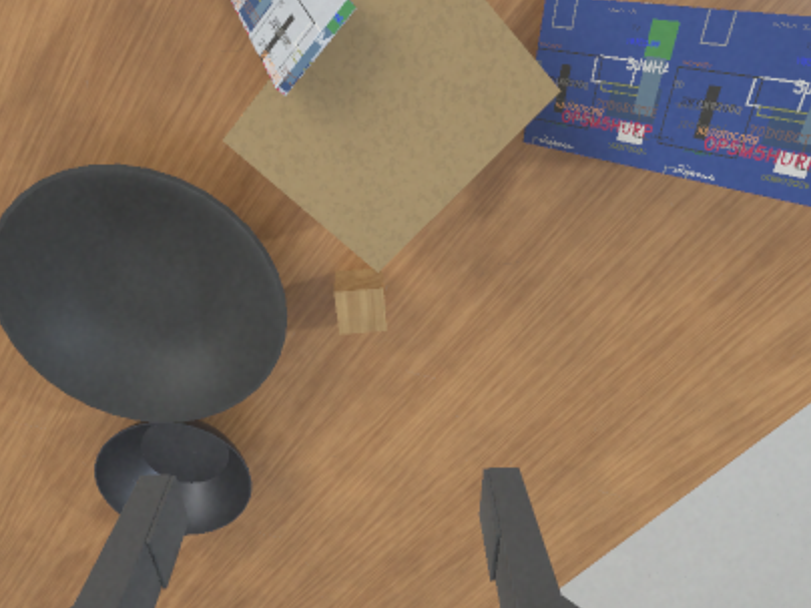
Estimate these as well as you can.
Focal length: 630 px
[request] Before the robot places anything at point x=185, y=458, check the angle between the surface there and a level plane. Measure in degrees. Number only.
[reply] 0
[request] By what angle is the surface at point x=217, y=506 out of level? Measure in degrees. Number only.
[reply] 58
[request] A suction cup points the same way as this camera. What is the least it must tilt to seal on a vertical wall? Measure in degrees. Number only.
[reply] 62
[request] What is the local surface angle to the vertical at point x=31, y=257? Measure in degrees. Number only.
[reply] 39
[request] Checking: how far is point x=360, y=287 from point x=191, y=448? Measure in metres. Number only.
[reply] 0.214
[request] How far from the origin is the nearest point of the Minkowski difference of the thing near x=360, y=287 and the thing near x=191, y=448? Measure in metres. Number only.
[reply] 0.125
